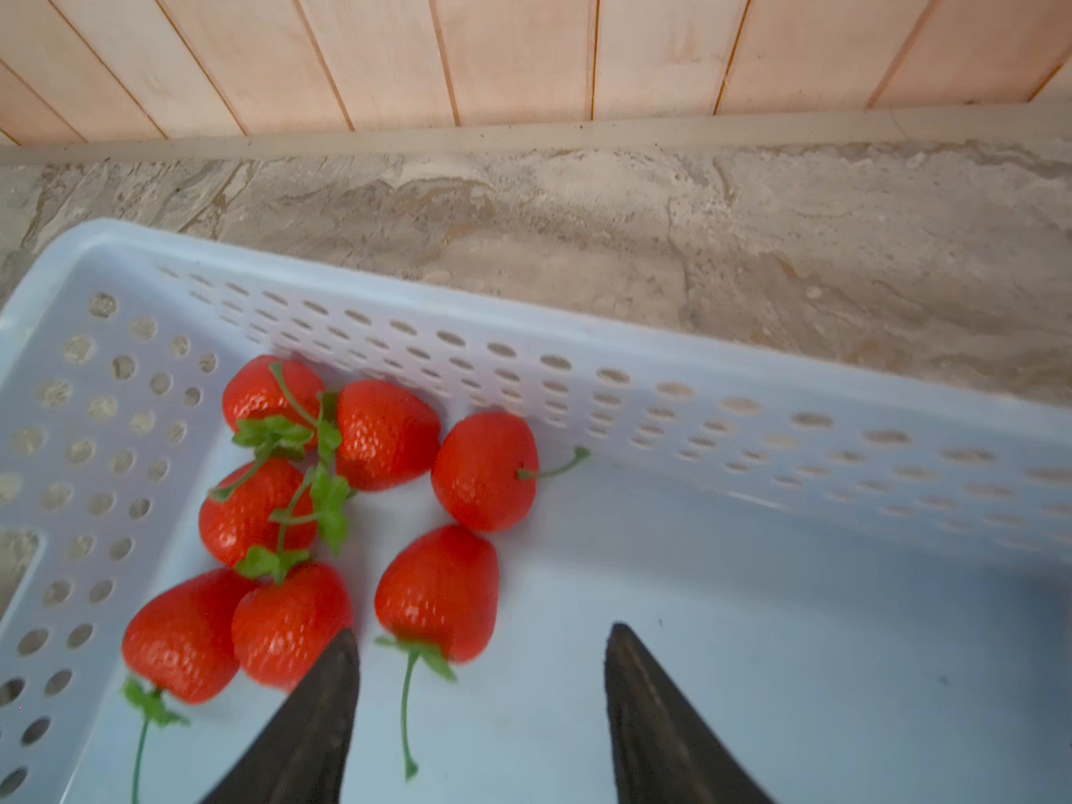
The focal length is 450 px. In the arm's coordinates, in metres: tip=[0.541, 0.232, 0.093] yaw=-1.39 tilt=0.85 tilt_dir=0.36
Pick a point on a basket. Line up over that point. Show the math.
Basket: at (872, 551)
Spot straight below the gripper: (528, 626)
Error right in the picture ≈ 0.115 m
Error up in the picture ≈ 0.024 m
Picture right, in the arm's axes = (cos(yaw), sin(yaw)) = (cos(-1.39), sin(-1.39)) = (0.180, -0.984)
Picture up, in the arm's axes = (-sin(yaw), cos(yaw)) = (0.984, 0.180)
Move = error right * picture right + error up * picture up = 0.115 * (0.180, -0.984) + 0.024 * (0.984, 0.180) = (0.044, -0.109) m
Goal = tip + move = (0.541, 0.232) + (0.044, -0.109) = (0.585, 0.123) m
Length of the move = sqrt(0.044^2 + (-0.109)^2) = 0.118 m
Lined up already (within 0.02 m)? 0.118 >= 0.02, so no
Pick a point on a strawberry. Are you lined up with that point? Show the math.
Strawberry: at (389, 425)
Spot straight below the gripper: (528, 626)
Error right in the picture ≈ -0.045 m
Error up in the picture ≈ 0.061 m
Picture right, in the arm's axes = (cos(yaw), sin(yaw)) = (cos(-1.39), sin(-1.39)) = (0.180, -0.984)
Picture up, in the arm's axes = (-sin(yaw), cos(yaw)) = (0.984, 0.180)
Move = error right * picture right + error up * picture up = -0.045 * (0.180, -0.984) + 0.061 * (0.984, 0.180) = (0.052, 0.055) m
Goal = tip + move = (0.541, 0.232) + (0.052, 0.055) = (0.593, 0.287) m
Length of the move = sqrt(0.052^2 + 0.055^2) = 0.076 m
Lined up (within 0.02 m)? 0.076 >= 0.02, so no
